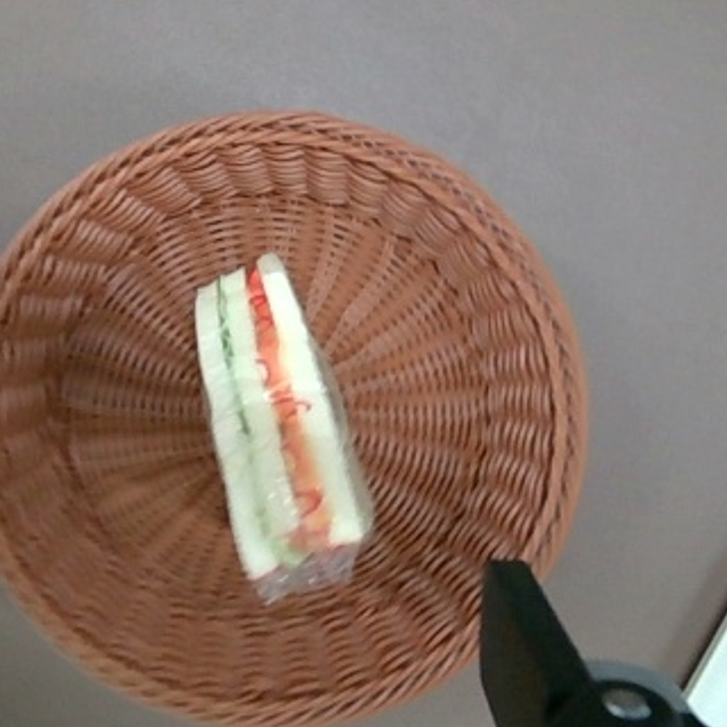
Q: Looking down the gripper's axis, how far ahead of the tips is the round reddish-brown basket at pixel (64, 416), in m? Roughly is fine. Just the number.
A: 0.28
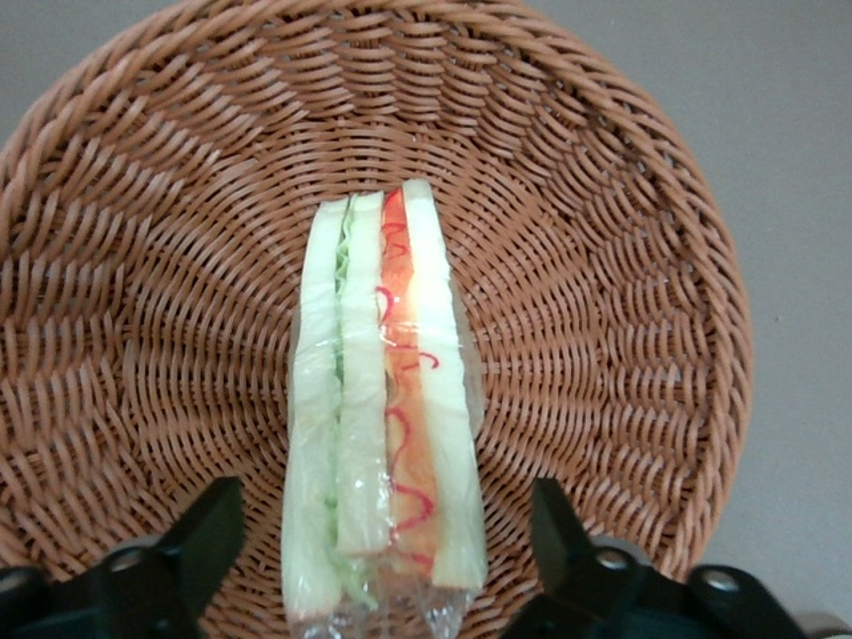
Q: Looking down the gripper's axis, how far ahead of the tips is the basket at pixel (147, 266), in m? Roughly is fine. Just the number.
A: 0.07
